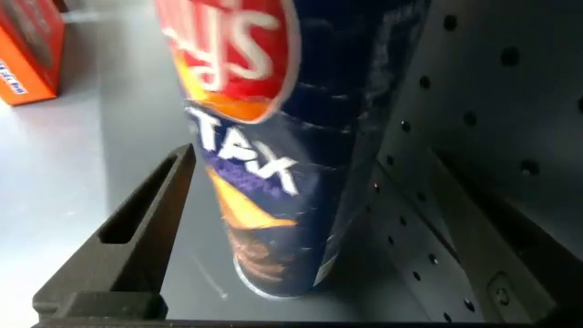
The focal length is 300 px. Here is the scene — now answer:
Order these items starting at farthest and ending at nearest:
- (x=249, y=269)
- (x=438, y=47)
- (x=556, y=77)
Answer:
(x=249, y=269) → (x=438, y=47) → (x=556, y=77)

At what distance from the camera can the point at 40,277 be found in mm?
200

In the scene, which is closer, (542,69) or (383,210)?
(542,69)

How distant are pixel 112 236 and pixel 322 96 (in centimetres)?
6.7

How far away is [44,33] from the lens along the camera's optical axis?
32.3 centimetres

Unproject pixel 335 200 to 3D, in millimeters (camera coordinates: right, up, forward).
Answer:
(16, -13, 106)

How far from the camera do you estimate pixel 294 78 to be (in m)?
0.07

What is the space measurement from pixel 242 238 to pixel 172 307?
9.4 cm

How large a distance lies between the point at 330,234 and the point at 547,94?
0.290 feet

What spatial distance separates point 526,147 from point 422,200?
0.06 meters

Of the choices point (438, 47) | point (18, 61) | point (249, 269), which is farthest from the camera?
point (18, 61)

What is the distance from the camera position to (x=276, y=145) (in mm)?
80

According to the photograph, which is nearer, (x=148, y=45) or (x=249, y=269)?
(x=249, y=269)

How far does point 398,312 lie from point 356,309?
2.6 centimetres

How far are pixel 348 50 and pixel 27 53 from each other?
13.33 inches

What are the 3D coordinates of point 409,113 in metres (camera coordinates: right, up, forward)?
(0.057, 0.025, 0.144)

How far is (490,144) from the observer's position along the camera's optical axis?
11.0 cm

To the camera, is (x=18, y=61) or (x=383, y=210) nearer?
(x=383, y=210)

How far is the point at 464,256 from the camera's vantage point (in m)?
0.10

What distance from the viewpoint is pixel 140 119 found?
0.31 meters

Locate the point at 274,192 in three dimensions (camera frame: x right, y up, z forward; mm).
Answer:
(-6, -9, 99)

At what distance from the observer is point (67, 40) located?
400 millimetres

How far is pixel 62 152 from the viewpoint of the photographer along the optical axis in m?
0.28
